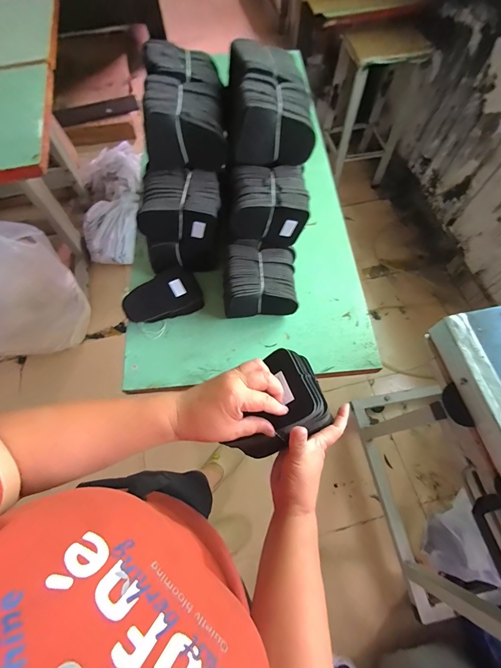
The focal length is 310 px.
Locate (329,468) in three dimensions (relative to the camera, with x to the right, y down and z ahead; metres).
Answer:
(0.309, 0.525, 1.216)

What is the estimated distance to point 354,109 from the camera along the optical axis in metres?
1.38

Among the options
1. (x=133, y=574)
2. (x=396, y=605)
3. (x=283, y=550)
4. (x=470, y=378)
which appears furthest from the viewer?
(x=396, y=605)

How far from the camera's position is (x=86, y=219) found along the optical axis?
1.57 metres

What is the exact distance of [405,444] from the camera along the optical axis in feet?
4.02

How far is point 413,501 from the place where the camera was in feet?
3.79

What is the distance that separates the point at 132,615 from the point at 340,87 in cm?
194.1

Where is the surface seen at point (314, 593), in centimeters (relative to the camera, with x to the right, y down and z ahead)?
(6.5, 26.4, 31.6)

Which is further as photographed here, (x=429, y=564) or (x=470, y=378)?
(x=429, y=564)

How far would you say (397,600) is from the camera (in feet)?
3.42

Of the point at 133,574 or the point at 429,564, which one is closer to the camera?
the point at 133,574

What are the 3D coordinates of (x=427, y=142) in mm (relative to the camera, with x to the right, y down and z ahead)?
(849, -922, 1493)

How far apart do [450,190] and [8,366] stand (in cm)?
216.4

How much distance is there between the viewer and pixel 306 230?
766mm

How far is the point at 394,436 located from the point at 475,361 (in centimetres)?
87.7

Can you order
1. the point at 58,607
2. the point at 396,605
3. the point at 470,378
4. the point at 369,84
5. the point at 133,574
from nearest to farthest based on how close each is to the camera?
the point at 58,607 → the point at 133,574 → the point at 470,378 → the point at 396,605 → the point at 369,84

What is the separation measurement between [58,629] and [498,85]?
5.718 feet

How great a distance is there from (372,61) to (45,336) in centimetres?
169.9

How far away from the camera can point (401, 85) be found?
57.28 inches

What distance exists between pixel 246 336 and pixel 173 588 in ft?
1.54

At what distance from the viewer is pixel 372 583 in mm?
1074

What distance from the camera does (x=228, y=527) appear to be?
3.749ft

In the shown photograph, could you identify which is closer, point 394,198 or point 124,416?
point 124,416
